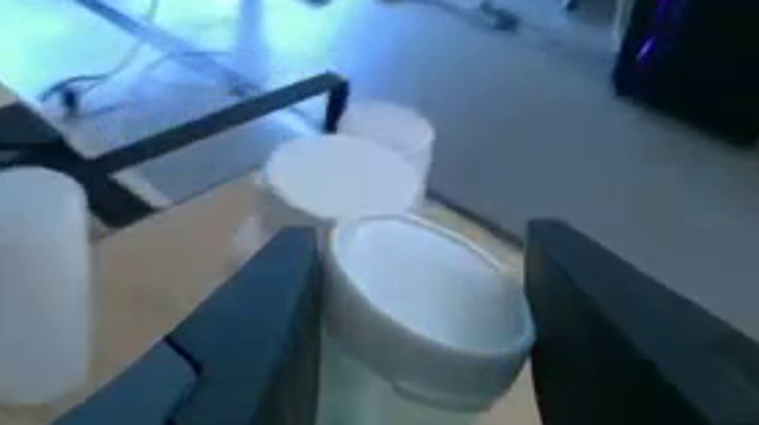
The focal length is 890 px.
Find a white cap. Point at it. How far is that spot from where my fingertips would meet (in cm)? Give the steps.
Where the fingertips would meet: at (429, 258), depth ≈ 10.9 cm
White cap: at (426, 302), depth ≈ 9.4 cm
Forward = object depth - fingertip depth = 9.4 - 10.9 = -1.5 cm
Right of the fingertips ≈ -0.2 cm
Down from the fingertips ≈ 0.2 cm
Straight-line distance = sqrt(forward^2 + right^2 + down^2) = sqrt((-1.5)^2 + (-0.2)^2 + 0.2^2) = 1.5 cm
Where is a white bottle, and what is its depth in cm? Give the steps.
Location: (26, 204)
Edge pixels: (18, 168), (35, 403)
Span in pixels = sqrt((35 - 18)^2 + (403 - 168)^2) = 236 px
Physical span ≈ 6.7 cm
Distance = focal length * physical span / span in pixels = 890 * 6.7 / 236 = 25.3 cm
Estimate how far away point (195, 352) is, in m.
0.072
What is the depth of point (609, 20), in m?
3.349
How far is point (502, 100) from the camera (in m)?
2.673
